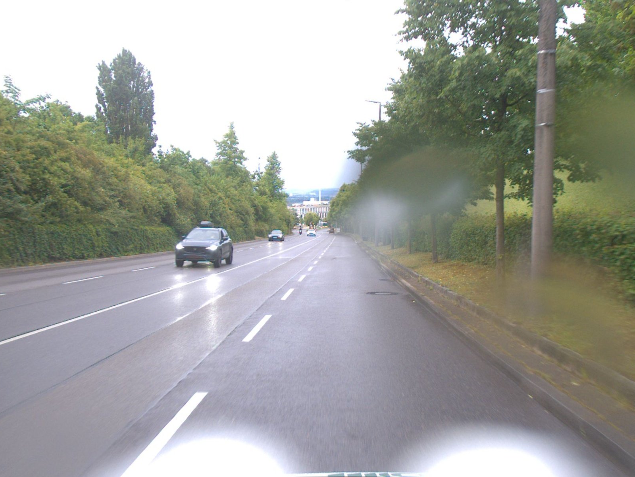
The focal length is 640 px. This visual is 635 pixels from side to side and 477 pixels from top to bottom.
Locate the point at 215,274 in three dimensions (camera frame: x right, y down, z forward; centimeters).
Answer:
(-375, 126, 2370)

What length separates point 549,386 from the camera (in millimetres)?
6022

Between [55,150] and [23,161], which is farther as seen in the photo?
[55,150]

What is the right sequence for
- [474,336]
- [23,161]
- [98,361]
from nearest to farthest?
[98,361] → [474,336] → [23,161]

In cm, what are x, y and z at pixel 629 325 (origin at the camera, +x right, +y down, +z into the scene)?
(374, 99, 755)

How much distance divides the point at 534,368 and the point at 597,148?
6.10m

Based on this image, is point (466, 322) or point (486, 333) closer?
point (486, 333)

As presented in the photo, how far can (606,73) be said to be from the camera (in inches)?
501

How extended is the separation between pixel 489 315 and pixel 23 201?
2069 cm

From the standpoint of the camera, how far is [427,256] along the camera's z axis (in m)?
27.7

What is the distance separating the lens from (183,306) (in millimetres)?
13639

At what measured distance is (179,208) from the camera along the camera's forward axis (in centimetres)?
4776

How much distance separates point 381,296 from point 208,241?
46.6 ft

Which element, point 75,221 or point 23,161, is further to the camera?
point 75,221

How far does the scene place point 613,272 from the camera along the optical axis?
9284 mm

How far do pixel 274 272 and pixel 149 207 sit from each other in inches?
711

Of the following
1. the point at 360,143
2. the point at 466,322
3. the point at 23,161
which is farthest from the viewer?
the point at 23,161

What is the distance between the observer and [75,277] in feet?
69.9

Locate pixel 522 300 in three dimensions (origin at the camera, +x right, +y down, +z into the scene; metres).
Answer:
(3.48, 1.00, 10.76)

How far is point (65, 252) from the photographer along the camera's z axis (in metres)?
27.4

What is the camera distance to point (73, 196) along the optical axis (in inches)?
1175

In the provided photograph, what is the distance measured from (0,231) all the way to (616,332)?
835 inches

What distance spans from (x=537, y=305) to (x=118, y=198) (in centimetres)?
3091
